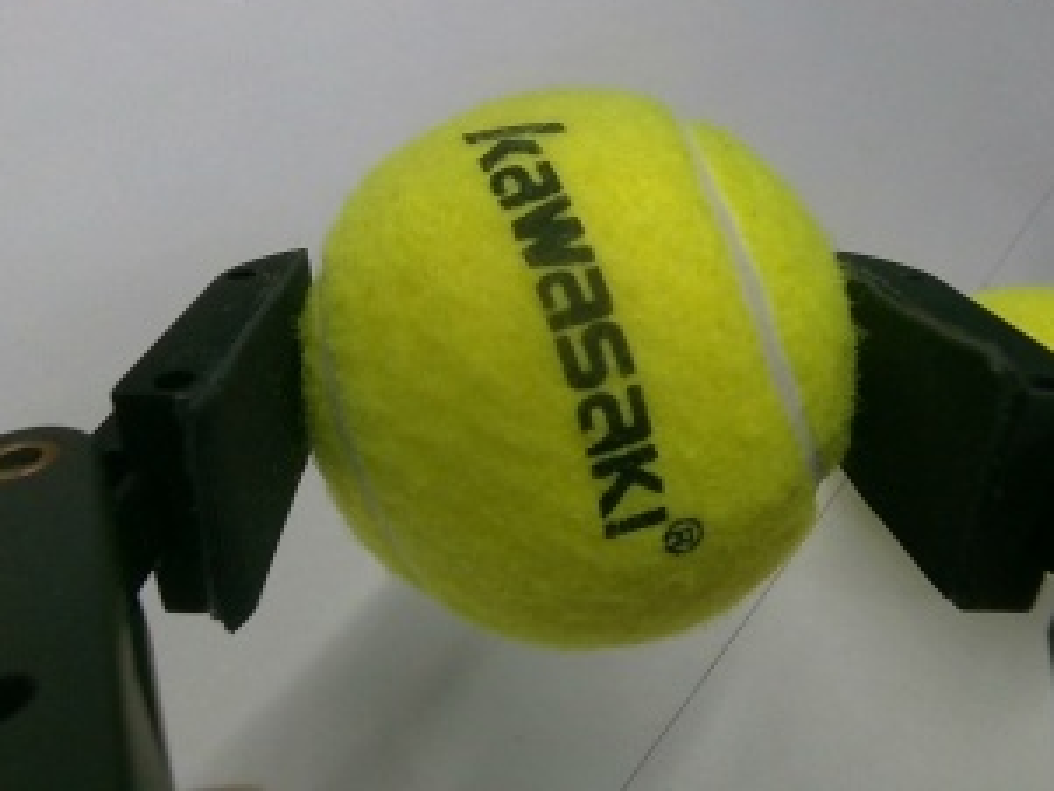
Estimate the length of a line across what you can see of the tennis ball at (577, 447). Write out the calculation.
Real span: about 5.2 cm
Edge pixels: (577, 92), (577, 645)
Apparent span = 645 - 92 = 553 px
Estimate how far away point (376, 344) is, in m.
0.064
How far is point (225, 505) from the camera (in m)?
0.073
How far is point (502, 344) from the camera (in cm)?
6.0
